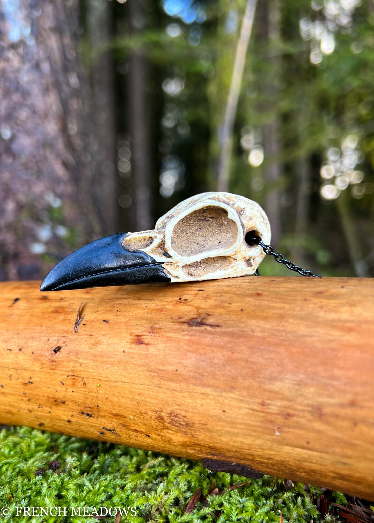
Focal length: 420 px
From the viewpoint of this photo, the raven skull pendant located at x=172, y=247 is 11 cm away.
The estimated depth of the black beak located at x=104, y=267 from the camera is 11 cm.
The camera depth at the black chain located at x=282, y=258 is 12 cm.
From the lens, the spot at pixel x=32, y=443 is about 12 cm away.
The camera sees the spot at pixel x=2, y=443 at a depth of 12 cm.
As far as I can tell, the spot at pixel x=0, y=318 is 12 cm from the camera.
